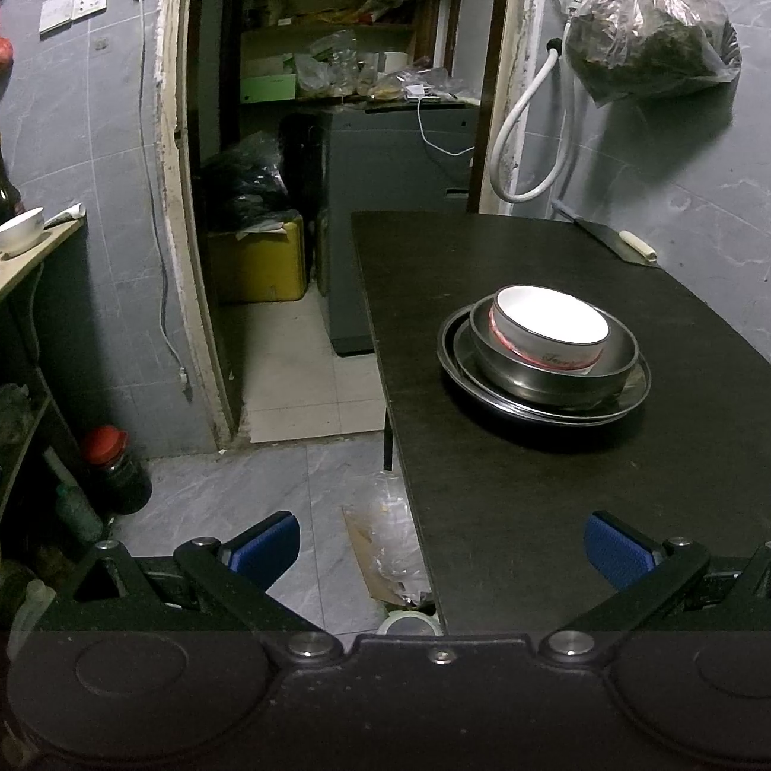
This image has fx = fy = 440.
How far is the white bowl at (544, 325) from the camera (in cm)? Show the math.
True size ≈ 8.0 cm
Edge pixels: (490, 309), (602, 347)
Size in the image = sqrt((602 - 490)^2 + (347 - 309)^2) = 118 px
Depth = focal length * true size / size in the image = 440 * 8.0 / 118 = 29.8 cm
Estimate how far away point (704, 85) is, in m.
0.410
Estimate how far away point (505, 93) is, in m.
0.782
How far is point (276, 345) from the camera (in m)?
1.573
